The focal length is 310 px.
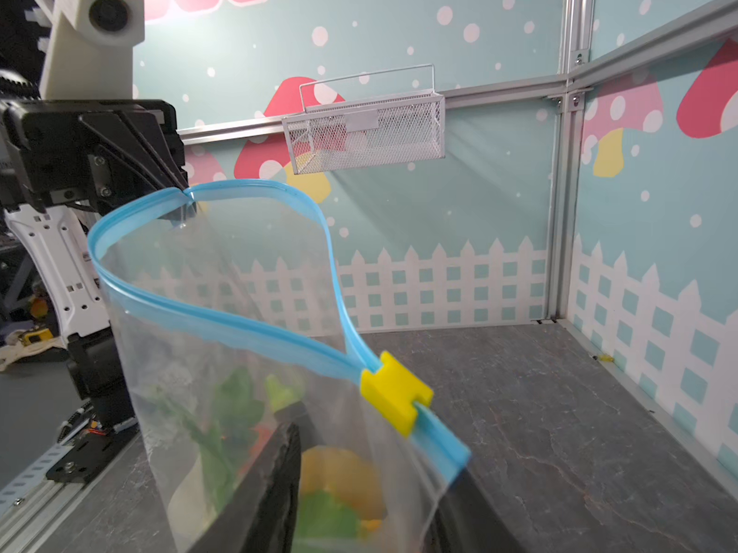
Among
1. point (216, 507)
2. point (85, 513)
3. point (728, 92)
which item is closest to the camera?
point (216, 507)

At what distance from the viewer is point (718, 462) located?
37.3 centimetres

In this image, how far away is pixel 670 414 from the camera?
0.44 meters

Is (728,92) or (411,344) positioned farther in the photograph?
(411,344)

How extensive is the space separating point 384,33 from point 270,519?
0.69 m

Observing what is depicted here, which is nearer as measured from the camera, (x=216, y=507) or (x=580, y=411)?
(x=216, y=507)

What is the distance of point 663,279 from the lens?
432 millimetres

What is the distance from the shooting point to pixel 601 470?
35.6cm

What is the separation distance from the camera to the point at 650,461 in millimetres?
359

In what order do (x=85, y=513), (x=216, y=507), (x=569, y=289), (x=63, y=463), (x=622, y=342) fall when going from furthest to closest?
(x=569, y=289), (x=622, y=342), (x=63, y=463), (x=85, y=513), (x=216, y=507)

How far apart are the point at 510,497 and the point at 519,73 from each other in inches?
24.70

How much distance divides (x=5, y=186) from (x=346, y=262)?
0.54m

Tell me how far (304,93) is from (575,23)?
49.0 cm

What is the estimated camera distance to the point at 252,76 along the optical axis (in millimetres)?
608

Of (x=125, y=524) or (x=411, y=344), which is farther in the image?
(x=411, y=344)

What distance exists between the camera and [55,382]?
612 millimetres

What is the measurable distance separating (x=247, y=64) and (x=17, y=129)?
53.6 cm

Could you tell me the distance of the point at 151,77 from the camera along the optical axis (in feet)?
2.04

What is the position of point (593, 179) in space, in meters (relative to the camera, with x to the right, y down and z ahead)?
(0.394, -0.162, 0.557)

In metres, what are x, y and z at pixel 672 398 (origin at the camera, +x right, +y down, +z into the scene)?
(0.402, 0.150, 0.435)

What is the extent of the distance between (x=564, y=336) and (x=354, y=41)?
25.52 inches

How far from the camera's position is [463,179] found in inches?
25.16

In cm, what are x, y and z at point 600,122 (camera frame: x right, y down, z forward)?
(38.8, -24.4, 52.8)
